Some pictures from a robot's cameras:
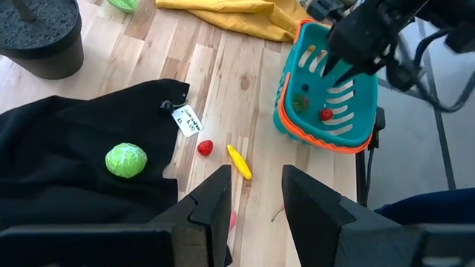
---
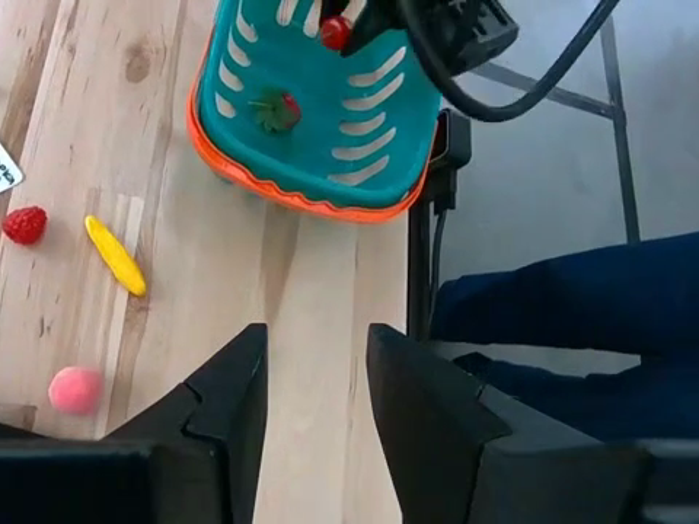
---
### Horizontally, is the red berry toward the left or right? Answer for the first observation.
right

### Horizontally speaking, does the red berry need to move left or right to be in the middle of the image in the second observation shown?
right

